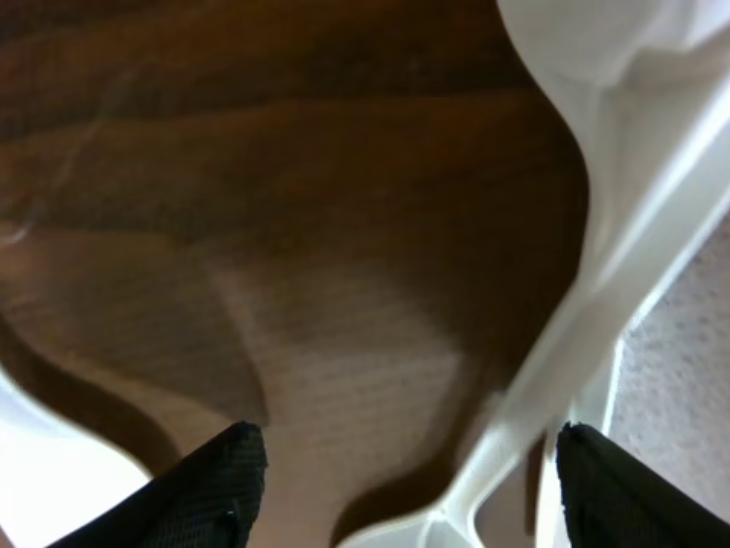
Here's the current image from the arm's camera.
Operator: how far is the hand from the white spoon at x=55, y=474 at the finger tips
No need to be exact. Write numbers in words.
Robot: Three inches
